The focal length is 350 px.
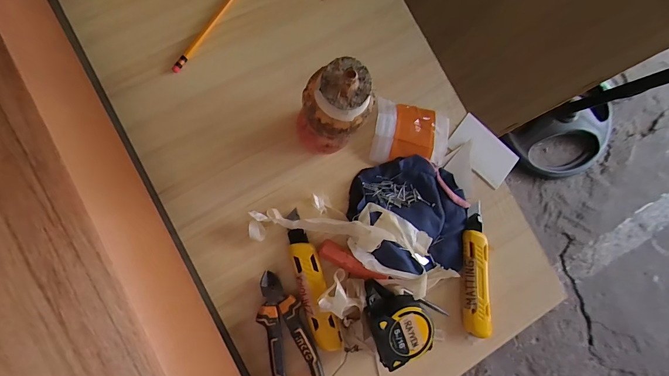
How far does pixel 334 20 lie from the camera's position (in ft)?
1.417

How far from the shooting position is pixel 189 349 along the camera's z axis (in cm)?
28.0

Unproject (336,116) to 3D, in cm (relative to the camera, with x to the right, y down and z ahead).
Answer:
(0.2, -5.6, 27.2)

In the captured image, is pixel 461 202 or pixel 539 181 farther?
pixel 539 181

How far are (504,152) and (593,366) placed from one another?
54.41 inches

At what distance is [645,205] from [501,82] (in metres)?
0.990

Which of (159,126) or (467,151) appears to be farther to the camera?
(467,151)

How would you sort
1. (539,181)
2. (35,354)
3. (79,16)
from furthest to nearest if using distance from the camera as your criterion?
(539,181) > (79,16) > (35,354)

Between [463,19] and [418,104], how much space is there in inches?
25.77

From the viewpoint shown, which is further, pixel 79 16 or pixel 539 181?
pixel 539 181

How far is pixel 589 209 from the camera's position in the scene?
1.332m

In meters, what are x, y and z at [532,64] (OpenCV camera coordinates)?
(0.498, -0.311, 0.872)

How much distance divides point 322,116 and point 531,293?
359 mm

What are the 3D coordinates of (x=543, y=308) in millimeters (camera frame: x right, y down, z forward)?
(264, 153, 438)

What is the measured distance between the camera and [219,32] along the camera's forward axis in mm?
403

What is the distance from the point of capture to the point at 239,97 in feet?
1.335

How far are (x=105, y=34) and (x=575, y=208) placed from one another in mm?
1529

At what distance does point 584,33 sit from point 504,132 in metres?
0.279

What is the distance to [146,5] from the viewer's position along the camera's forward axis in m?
0.397

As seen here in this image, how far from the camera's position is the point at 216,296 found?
38.8cm

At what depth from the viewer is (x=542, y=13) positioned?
831 mm

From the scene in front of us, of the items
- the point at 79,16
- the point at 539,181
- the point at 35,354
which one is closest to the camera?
the point at 35,354

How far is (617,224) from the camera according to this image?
4.548ft
